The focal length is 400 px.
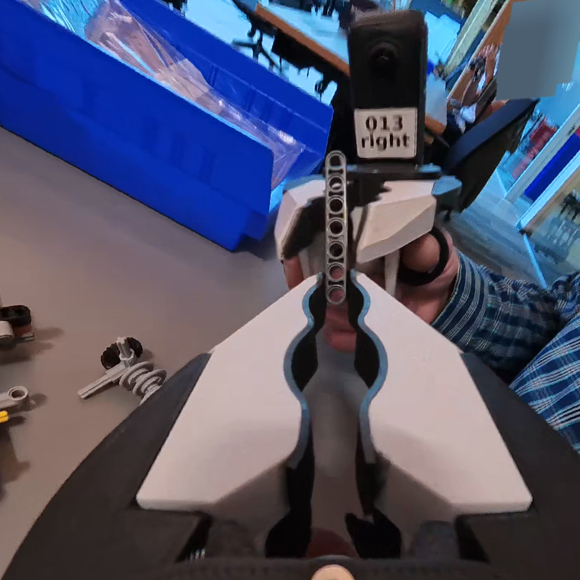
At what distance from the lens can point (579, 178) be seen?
347.3 centimetres

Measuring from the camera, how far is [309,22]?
1.682 meters

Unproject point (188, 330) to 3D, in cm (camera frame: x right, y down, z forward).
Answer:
(-6.6, 2.9, 27.3)

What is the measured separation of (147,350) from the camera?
249 mm

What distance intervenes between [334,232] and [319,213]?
0.102 feet

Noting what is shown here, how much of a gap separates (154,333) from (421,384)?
0.213 m

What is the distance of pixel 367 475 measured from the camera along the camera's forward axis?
2.67 inches

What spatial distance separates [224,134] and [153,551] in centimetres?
27.7

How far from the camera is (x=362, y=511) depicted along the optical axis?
0.717 ft

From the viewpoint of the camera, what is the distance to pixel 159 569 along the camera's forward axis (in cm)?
5.4

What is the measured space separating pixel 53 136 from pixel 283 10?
154.7 cm

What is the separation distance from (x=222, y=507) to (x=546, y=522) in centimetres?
5.0

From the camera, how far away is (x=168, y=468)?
6.9 centimetres

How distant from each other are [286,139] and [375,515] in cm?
39.8

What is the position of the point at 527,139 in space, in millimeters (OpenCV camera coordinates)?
(2933, -1836, 4700)

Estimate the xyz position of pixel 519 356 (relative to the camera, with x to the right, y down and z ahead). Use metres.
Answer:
(0.219, 0.064, 0.350)

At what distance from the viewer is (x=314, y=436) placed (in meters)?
0.245

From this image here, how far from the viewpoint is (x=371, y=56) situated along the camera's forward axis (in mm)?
232
